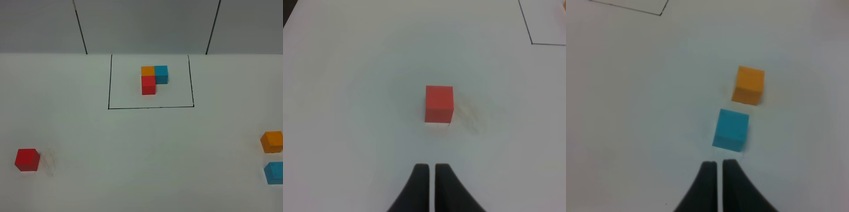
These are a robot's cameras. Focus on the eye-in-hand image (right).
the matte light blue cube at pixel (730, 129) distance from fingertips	22.9 centimeters.
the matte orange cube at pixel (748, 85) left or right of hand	Right.
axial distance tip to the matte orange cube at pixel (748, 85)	26.8 centimeters.
